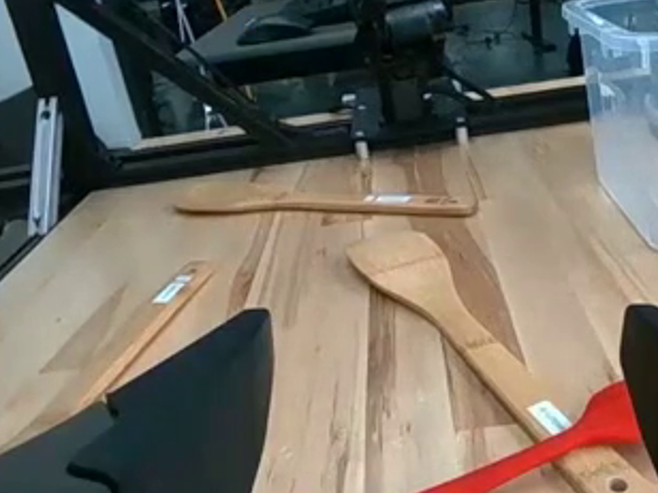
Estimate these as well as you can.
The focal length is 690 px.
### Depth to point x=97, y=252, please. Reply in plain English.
Judging by eye, point x=97, y=252 is 64.4 cm from the camera.

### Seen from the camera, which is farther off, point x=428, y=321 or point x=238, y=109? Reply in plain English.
Depth comparison of point x=428, y=321 and point x=238, y=109: the farther is point x=238, y=109.

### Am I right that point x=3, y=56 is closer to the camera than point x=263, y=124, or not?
Nope

